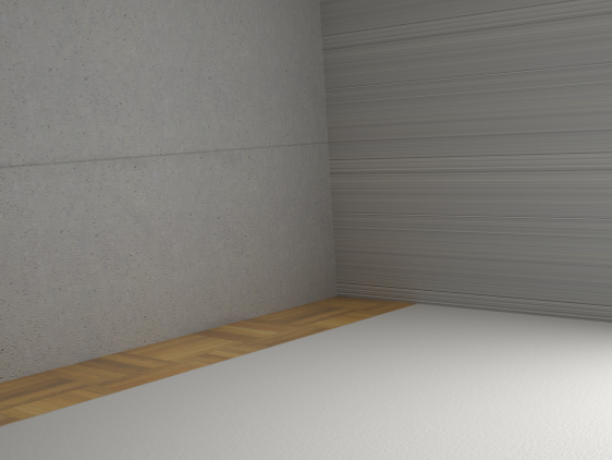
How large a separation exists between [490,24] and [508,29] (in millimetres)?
128

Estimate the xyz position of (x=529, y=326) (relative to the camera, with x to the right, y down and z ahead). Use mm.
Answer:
(1272, 547, 5456)

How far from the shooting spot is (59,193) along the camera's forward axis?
5255mm

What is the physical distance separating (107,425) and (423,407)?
1.33 metres

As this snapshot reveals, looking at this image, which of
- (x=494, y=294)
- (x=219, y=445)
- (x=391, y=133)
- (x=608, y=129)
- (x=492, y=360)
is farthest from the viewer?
(x=391, y=133)

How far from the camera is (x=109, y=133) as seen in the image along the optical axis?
17.9 ft

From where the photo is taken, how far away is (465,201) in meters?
6.00

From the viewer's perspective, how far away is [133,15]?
5.55 meters

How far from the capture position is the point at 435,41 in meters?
6.00

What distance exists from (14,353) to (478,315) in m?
2.65

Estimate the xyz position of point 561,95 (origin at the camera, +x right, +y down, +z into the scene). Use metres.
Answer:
(1.47, -0.77, 5.43)

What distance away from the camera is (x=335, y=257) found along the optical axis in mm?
6830

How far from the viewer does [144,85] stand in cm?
562

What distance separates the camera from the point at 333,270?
22.4ft

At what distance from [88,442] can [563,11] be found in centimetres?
342

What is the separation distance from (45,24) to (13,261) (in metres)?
1.25

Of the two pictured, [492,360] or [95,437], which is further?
[492,360]

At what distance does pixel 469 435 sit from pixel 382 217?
2.93 metres

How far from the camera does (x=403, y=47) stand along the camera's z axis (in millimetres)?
6187

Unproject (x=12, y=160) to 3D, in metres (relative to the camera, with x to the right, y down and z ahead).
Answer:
(-1.51, -0.36, 5.06)

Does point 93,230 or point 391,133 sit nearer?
point 93,230

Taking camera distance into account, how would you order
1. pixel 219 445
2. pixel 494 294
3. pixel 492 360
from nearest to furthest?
pixel 219 445, pixel 492 360, pixel 494 294

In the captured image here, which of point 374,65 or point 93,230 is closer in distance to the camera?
point 93,230
